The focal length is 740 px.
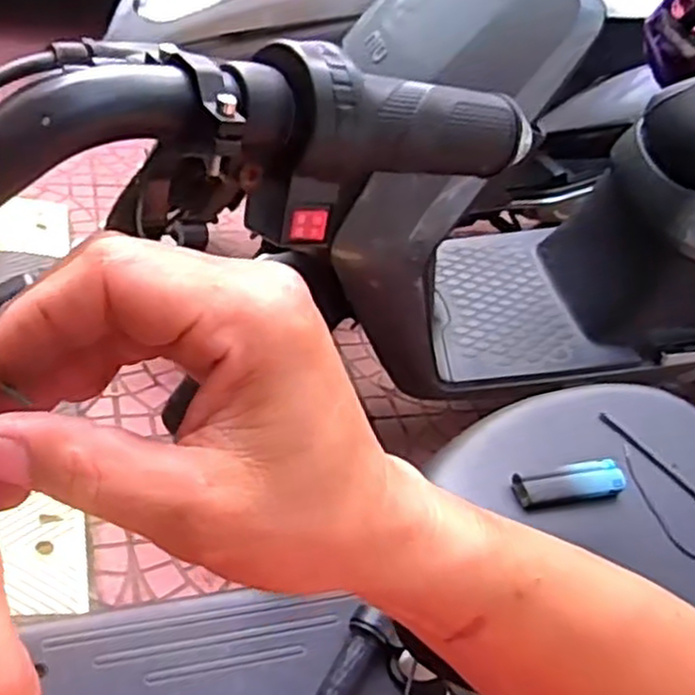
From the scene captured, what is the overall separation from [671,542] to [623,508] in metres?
0.036

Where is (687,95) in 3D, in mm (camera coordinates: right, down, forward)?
(514, -371, 1228)

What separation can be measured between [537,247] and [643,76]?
417 mm

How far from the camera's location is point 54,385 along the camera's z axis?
23.3 centimetres

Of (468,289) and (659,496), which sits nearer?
(659,496)

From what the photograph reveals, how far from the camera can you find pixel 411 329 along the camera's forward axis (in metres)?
1.130

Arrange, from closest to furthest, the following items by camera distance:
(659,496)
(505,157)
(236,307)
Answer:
1. (236,307)
2. (505,157)
3. (659,496)

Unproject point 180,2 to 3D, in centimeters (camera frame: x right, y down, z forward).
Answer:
(-30.5, -60.7, 142.5)

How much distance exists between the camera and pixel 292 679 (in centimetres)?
76.0

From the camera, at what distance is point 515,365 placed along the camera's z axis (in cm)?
133.7

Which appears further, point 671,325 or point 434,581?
point 671,325

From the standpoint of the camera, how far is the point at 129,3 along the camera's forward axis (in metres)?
1.428

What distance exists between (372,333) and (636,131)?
57.1 cm

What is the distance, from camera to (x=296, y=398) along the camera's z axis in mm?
203

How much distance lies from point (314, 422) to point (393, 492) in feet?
0.155

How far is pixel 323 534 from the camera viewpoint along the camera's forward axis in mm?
209

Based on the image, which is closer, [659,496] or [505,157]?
[505,157]

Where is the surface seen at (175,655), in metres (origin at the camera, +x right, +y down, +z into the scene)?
(-0.183, 0.326, 0.740)

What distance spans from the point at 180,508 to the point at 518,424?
14.83 inches

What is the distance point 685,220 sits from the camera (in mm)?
1252

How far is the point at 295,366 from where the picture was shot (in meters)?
0.204

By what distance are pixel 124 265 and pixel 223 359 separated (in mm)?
37

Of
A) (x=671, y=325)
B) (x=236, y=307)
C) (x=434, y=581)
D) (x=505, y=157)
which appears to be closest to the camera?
(x=236, y=307)
